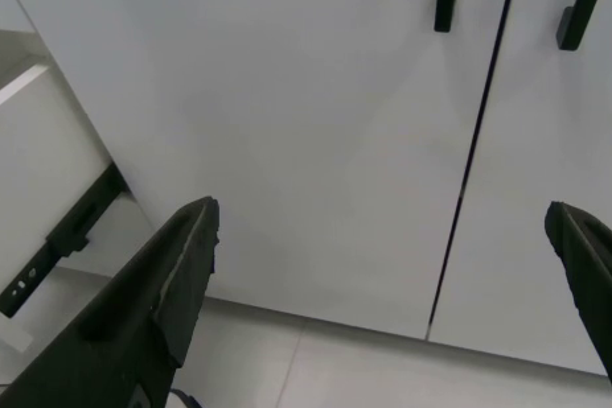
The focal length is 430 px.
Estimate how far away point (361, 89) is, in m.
0.33
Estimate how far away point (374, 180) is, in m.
0.39
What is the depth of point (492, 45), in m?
0.28
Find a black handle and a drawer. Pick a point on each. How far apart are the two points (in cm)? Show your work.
Black handle: at (576, 13), depth ~ 23.6 cm
Drawer: at (21, 160), depth ~ 37.5 cm
Offset across the image ~ 42.0 cm
Depth offset = 37.5 - 23.6 = 13.9 cm
Straight-line distance = sqrt(offset across the image**2 + depth offset**2) = sqrt(42.0**2 + 13.9**2) = 44.2 cm
